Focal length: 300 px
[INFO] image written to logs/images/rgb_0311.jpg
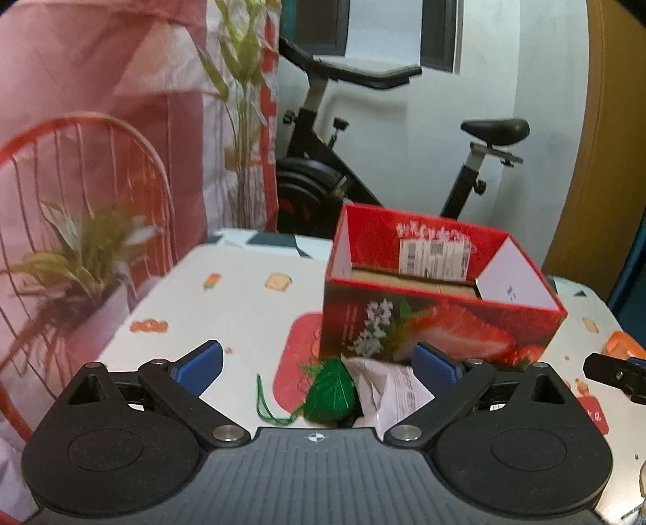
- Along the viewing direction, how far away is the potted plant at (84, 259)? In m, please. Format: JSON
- {"result_m": 0.296}
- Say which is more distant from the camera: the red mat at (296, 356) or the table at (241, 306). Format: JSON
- {"result": "table"}
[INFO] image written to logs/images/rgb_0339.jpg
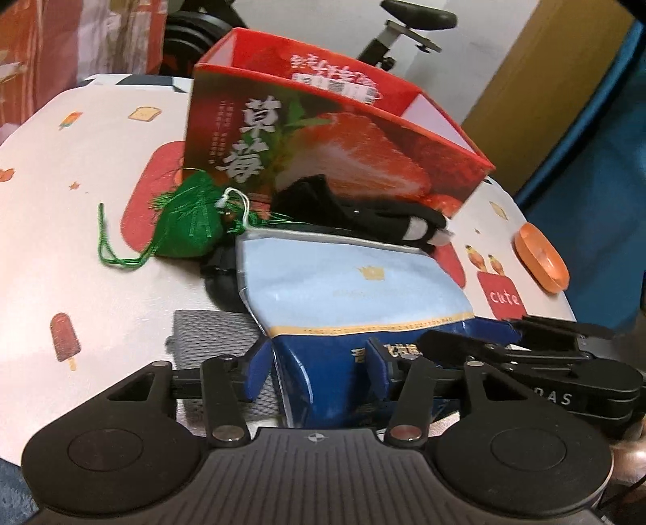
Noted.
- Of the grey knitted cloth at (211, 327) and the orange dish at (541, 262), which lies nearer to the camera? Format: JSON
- {"result": "grey knitted cloth"}
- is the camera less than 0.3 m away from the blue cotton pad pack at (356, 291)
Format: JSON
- {"result": true}
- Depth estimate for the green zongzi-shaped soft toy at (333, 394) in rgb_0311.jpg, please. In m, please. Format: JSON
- {"result_m": 0.285}
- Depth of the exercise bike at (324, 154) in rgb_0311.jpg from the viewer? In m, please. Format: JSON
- {"result_m": 0.981}
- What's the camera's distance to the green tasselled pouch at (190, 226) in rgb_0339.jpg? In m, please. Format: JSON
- {"result_m": 0.196}
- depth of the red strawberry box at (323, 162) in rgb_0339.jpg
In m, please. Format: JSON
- {"result_m": 0.262}
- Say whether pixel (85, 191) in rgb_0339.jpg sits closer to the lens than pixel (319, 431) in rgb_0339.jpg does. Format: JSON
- {"result": false}
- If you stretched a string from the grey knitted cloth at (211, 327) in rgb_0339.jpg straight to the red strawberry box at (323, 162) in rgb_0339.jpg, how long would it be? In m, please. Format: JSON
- {"result_m": 0.175}
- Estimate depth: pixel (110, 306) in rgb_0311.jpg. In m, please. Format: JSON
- {"result_m": 0.357}
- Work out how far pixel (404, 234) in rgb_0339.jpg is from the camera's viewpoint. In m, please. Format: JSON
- {"result_m": 0.299}
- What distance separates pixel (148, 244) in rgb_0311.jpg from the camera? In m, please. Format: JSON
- {"result_m": 0.434}
